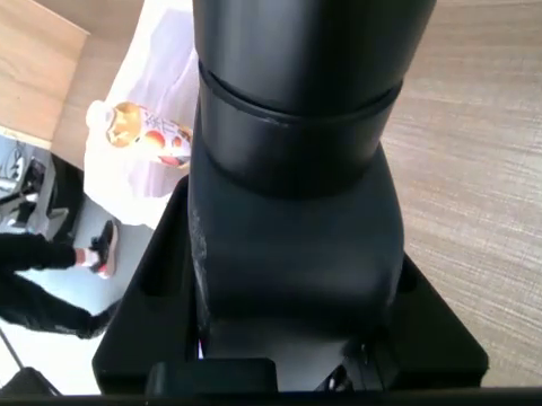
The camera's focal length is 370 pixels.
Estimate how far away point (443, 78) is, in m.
0.410
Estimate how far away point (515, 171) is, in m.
0.347
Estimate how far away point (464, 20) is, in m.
0.411
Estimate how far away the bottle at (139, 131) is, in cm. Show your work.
True size ≈ 5.9 cm
Edge pixels: (133, 149), (147, 111)
Size in the image = √((147 − 133)² + (149 − 111)²) = 40 px
Distance from the camera = focal length × true size ÷ size in the image = 370 × 5.9 ÷ 40 = 54.6 cm
